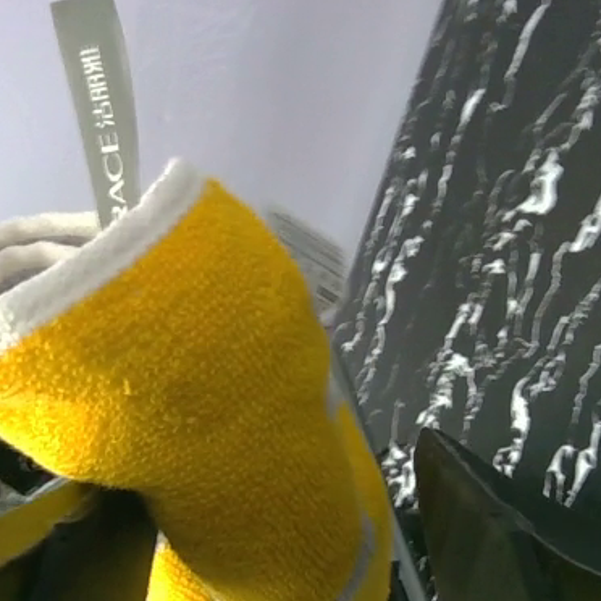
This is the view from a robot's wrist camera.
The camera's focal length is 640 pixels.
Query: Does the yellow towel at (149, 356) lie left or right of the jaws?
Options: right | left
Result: left
